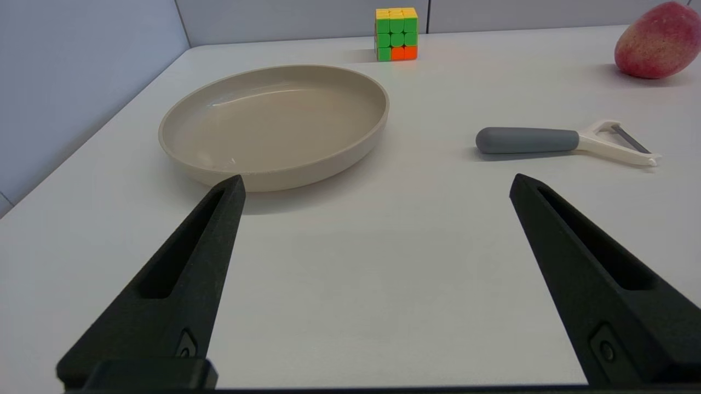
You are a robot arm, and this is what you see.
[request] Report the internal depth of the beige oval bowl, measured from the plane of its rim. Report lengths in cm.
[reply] 3.1
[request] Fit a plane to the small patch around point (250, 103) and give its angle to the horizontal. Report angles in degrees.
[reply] 13
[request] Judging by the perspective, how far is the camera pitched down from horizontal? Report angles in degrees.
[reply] 41
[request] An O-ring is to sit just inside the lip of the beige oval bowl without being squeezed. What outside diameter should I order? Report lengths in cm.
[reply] 20.4
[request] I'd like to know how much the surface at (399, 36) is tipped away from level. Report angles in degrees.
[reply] 89
